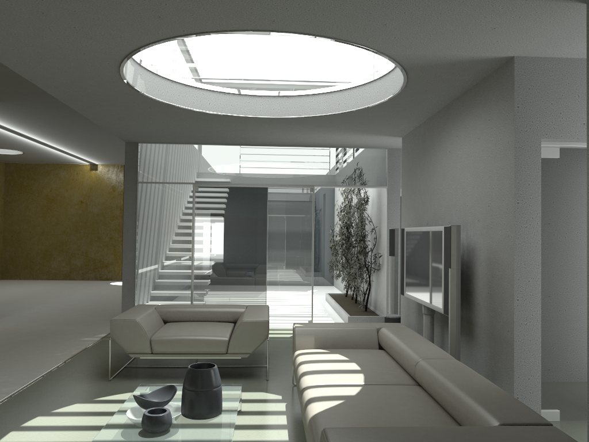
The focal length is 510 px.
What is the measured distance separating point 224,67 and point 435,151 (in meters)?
2.37

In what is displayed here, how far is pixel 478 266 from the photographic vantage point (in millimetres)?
4315

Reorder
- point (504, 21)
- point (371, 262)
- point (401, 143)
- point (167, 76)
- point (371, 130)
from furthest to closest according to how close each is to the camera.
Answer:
point (371, 262), point (401, 143), point (371, 130), point (167, 76), point (504, 21)

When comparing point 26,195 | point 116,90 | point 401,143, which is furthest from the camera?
point 26,195

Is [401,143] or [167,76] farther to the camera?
[401,143]

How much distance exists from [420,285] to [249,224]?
10.1 feet

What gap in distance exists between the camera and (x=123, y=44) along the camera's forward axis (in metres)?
3.59

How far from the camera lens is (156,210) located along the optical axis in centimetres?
750

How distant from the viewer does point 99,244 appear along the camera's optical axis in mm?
14454

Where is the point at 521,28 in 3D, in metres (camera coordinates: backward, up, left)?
(-3.23, 1.22, -1.44)

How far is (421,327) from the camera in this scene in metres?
5.88

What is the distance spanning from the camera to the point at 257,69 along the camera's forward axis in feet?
16.3

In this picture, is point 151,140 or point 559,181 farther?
point 151,140

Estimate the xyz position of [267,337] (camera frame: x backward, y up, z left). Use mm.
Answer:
(-4800, -1096, 257)

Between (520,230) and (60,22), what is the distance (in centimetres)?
342

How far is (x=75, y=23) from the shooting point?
128 inches

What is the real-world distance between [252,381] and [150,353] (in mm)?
980

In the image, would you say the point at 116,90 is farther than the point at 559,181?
Yes

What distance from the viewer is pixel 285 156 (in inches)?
300

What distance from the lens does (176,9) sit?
9.91 ft

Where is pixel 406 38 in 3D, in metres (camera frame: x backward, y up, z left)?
(-3.41, 1.22, -0.75)

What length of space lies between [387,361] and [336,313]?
203 inches

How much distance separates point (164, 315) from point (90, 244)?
393 inches
